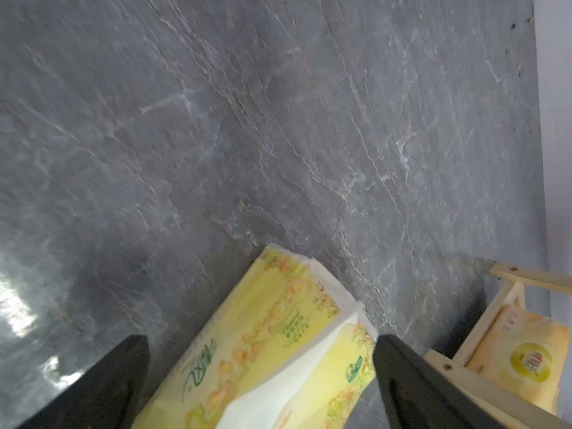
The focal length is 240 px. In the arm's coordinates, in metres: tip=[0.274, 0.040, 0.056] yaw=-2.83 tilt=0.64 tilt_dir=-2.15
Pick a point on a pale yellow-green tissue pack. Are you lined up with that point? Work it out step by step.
Pale yellow-green tissue pack: pixel (274, 367)
Where the gripper would land if lowered straight down: (243, 332)
Offset right in the picture: about 0.007 m
Offset up in the picture: about -0.010 m
Picture right, in the arm's axes = (cos(yaw), sin(yaw)) = (cos(-2.83), sin(-2.83)) = (-0.952, -0.307)
Picture up, in the arm's axes = (-sin(yaw), cos(yaw)) = (0.307, -0.952)
Move = offset right * picture right + offset up * picture up = 0.007 * (-0.952, -0.307) + (-0.010) * (0.307, -0.952) = (-0.010, 0.007) m
Target = tip + move = (0.274, 0.040) + (-0.010, 0.007) = (0.264, 0.047) m
Distance to move = sqrt((-0.010)^2 + 0.007^2) = 0.012 m
Lined up (within 0.02 m)? 0.012 < 0.02, so yes
